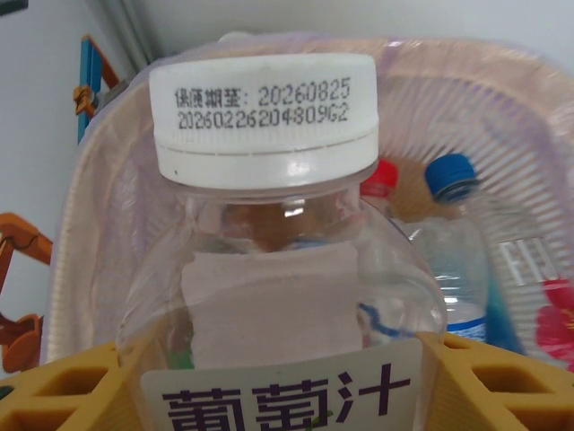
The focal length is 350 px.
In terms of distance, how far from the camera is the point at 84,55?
1.364ft

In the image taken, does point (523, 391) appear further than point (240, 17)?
No

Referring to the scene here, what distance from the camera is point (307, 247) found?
0.066 meters

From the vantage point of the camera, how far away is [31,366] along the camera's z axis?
40.4cm

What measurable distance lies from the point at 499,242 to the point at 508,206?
29mm

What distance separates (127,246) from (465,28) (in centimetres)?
48.8

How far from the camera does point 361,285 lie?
63 millimetres

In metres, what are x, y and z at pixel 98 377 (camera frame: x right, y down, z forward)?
(-0.037, 0.032, 0.070)

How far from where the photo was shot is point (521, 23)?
0.429m

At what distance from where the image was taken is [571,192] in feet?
0.608

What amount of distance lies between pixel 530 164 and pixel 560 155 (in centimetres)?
1.8

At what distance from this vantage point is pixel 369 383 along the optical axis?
0.063 metres

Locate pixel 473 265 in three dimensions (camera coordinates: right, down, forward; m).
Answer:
(0.098, 0.026, 0.180)

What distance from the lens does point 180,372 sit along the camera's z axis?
0.190 feet

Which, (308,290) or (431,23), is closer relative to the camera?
(308,290)

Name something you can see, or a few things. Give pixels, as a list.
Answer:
- white-capped bottle [265,117]

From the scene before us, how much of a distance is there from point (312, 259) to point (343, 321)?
12 mm

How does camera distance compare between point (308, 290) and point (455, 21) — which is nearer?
point (308, 290)
